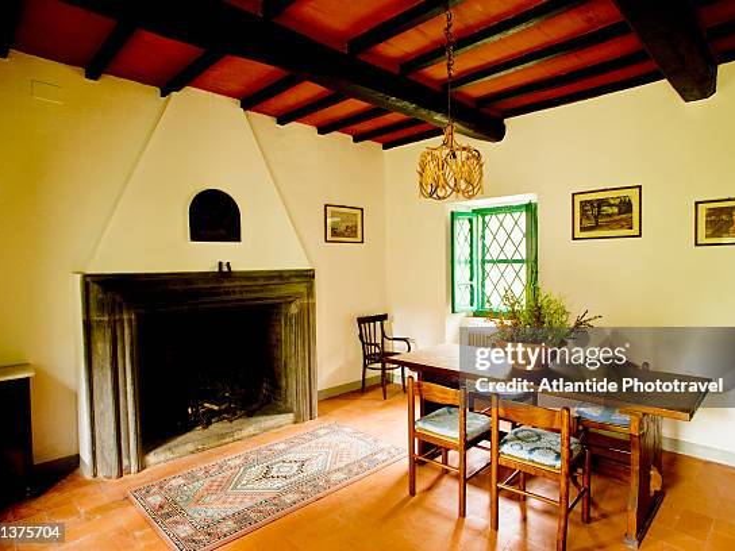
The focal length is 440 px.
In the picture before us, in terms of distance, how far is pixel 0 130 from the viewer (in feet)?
9.52

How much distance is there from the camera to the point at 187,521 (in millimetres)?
2492

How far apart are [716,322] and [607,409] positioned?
1.12m

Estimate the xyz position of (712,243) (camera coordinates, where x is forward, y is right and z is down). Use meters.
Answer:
(2.99, 2.40, -0.22)

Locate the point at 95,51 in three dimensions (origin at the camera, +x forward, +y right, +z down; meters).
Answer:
(2.95, -1.76, -1.45)

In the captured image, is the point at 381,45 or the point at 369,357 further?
the point at 369,357

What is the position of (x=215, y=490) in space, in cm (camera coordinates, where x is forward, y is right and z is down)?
(283, -95, 135)

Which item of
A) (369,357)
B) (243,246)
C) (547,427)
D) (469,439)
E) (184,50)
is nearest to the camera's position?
(547,427)

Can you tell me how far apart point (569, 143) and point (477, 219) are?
4.27 ft

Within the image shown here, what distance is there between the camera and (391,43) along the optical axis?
276 centimetres

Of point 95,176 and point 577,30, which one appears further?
point 95,176

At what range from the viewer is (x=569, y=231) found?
145 inches

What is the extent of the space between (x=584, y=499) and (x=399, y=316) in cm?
304

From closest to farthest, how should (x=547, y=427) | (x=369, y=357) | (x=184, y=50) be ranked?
(x=547, y=427) → (x=184, y=50) → (x=369, y=357)

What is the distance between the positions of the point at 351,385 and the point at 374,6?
145 inches

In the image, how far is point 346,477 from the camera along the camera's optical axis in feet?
9.64

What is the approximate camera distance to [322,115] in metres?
4.15

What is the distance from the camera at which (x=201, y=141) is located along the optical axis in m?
3.56

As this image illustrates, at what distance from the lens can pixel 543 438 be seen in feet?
7.59

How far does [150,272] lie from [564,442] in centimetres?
289

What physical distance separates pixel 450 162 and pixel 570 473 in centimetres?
163

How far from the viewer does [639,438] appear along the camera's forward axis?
216 centimetres
